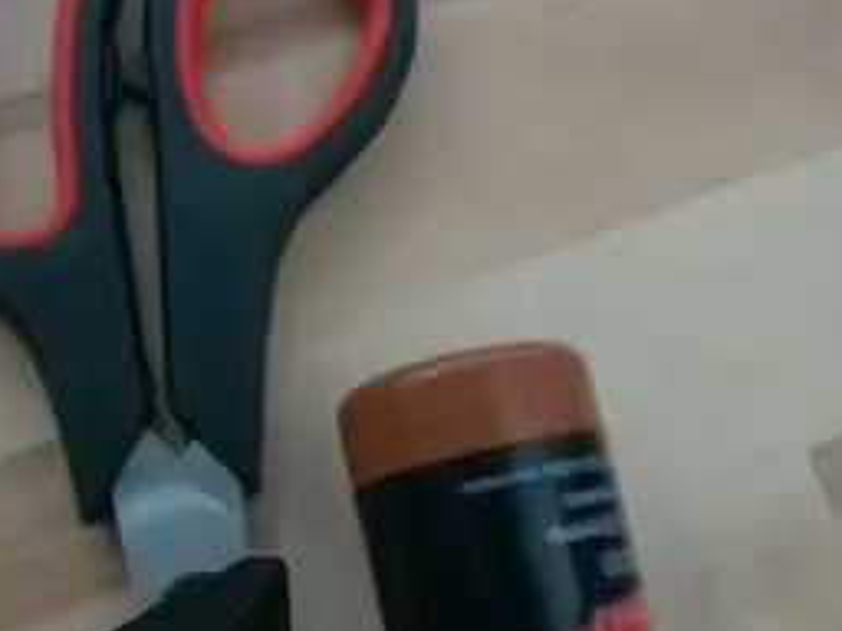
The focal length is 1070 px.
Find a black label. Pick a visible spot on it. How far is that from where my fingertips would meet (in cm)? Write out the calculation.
Where the fingertips would meet: pixel (597, 597), depth ≈ 11.0 cm
Black label: pixel (498, 553), depth ≈ 12.3 cm
Forward = object depth − fingertip depth = 12.3 − 11.0 = 1.3 cm
Right of the fingertips ≈ -1.0 cm
Down from the fingertips ≈ -0.3 cm
Total distance = √(forward² + right² + down²) = √(1.3² + (-1.0)² + (-0.3)²) = 1.7 cm
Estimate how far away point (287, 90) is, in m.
0.16
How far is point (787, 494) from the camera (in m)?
0.17
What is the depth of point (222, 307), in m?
0.15
